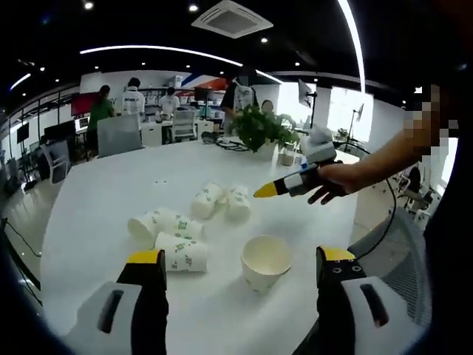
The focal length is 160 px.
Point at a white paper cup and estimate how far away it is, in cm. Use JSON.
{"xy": [202, 206], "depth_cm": 36.1}
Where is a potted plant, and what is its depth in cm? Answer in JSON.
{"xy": [260, 129], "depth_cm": 74.4}
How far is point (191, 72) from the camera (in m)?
4.75
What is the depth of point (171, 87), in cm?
337.2
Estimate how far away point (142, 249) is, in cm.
25.4
